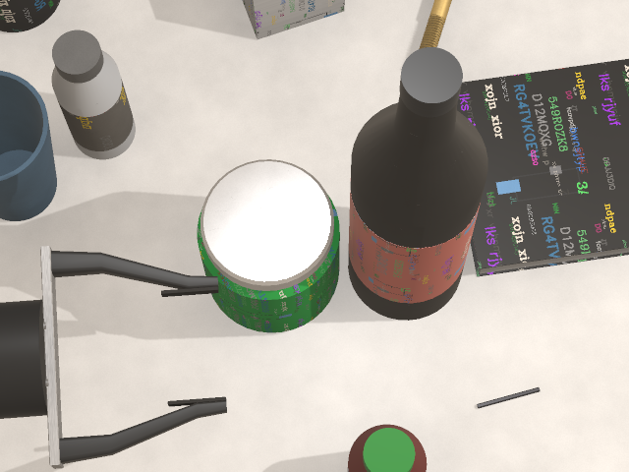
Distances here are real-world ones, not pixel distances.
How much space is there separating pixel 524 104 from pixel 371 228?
22.0 centimetres

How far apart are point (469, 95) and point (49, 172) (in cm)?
28.6

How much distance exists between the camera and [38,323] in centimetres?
90.9

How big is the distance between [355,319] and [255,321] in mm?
72

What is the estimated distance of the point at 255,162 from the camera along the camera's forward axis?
96.3 centimetres

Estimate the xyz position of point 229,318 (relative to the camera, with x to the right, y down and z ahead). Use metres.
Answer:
(-0.056, 0.054, 1.036)

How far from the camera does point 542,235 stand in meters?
1.033

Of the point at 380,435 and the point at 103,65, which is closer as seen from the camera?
the point at 380,435

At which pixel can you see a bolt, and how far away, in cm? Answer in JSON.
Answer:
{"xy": [435, 24], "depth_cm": 108.8}

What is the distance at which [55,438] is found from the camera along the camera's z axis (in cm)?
91.3

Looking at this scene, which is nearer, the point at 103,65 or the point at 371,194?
the point at 371,194

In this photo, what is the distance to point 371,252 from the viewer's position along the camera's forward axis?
3.053 feet

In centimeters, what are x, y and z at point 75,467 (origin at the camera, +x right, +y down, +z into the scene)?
(-15.3, 14.8, 100.5)

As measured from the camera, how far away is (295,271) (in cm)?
93.9

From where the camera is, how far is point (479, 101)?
1.065 metres

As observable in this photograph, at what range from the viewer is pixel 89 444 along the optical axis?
91.7 centimetres

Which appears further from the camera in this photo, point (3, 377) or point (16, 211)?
point (16, 211)

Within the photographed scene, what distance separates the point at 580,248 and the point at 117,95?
0.317 m
